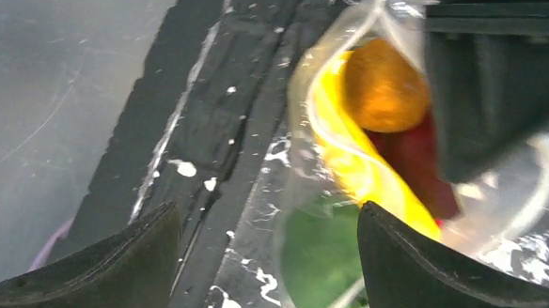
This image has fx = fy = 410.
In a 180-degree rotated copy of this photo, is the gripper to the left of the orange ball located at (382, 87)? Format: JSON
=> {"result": "no"}
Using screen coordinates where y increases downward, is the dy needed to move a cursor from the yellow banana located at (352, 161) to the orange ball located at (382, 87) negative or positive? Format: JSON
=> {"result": "negative"}
